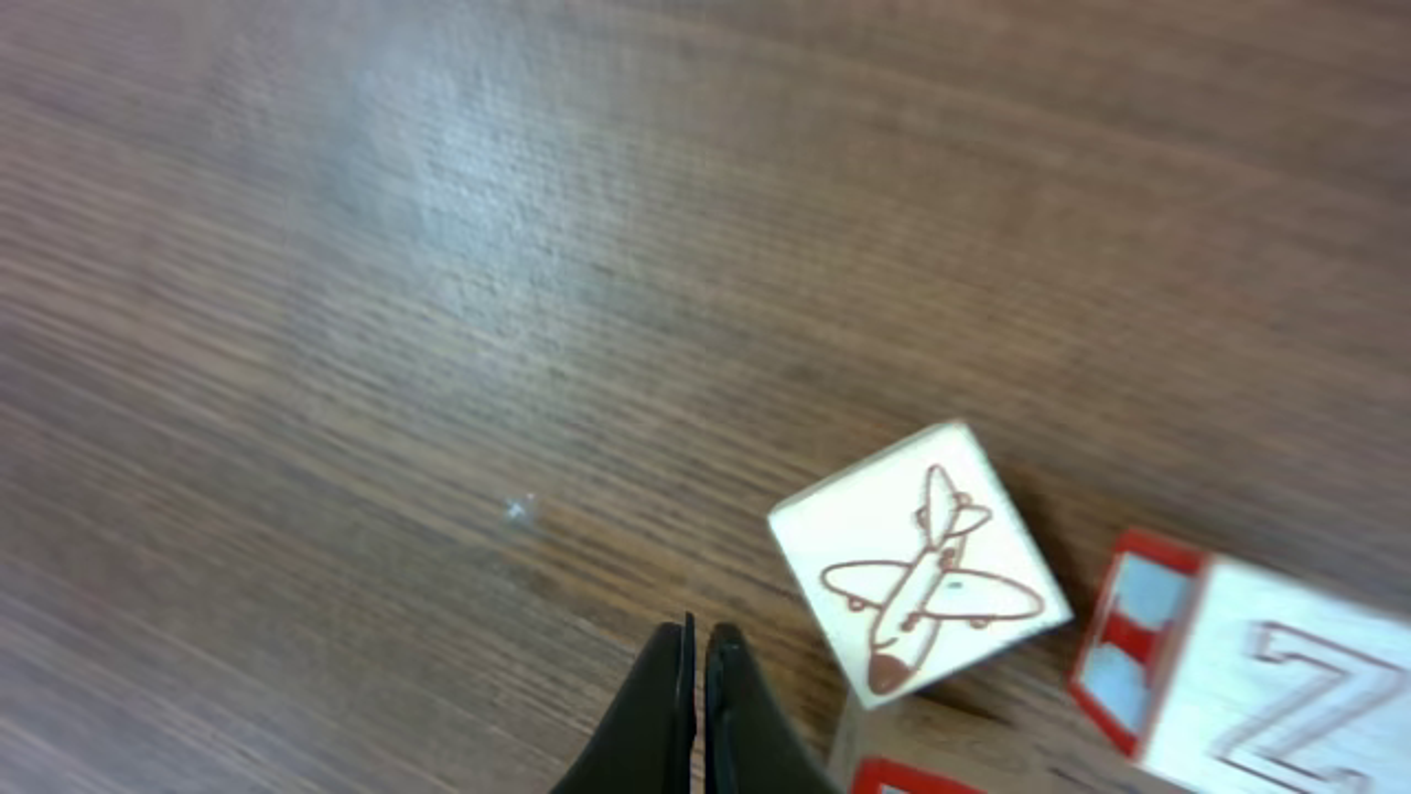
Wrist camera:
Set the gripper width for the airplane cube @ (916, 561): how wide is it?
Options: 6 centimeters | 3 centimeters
3 centimeters
